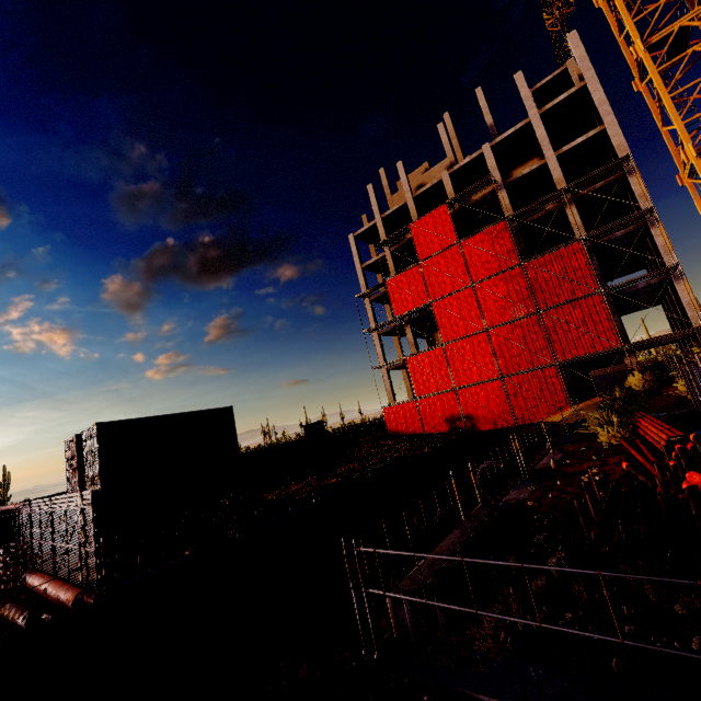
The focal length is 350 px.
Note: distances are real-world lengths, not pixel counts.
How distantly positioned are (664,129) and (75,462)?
99.5 ft

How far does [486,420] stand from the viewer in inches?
1121

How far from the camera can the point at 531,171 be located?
28938mm

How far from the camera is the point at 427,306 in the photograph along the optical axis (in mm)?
32875

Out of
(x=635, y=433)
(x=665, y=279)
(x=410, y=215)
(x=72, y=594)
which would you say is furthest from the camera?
(x=410, y=215)

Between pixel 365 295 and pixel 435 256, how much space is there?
29.8 feet

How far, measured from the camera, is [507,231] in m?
29.8

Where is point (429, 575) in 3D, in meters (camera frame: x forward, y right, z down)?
(5.21, 1.18, 3.34)

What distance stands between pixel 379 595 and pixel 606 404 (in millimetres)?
13318

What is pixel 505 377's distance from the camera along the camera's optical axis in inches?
1143

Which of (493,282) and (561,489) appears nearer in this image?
(561,489)

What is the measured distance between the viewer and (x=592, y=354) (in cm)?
2405

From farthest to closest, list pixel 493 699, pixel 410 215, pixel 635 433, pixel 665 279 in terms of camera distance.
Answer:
pixel 410 215
pixel 665 279
pixel 635 433
pixel 493 699

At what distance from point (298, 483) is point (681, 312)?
29678 millimetres

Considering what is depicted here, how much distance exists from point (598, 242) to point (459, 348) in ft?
41.3

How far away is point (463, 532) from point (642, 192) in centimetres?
2825

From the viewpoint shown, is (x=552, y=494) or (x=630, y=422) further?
(x=630, y=422)

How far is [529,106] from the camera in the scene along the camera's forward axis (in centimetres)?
2859

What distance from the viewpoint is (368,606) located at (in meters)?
4.56

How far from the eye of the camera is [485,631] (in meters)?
4.49

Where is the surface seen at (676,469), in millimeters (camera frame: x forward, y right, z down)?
(8023, 7459, 2720)

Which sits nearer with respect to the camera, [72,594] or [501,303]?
[72,594]

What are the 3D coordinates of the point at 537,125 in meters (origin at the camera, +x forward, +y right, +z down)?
(28.20, 15.03, -18.11)
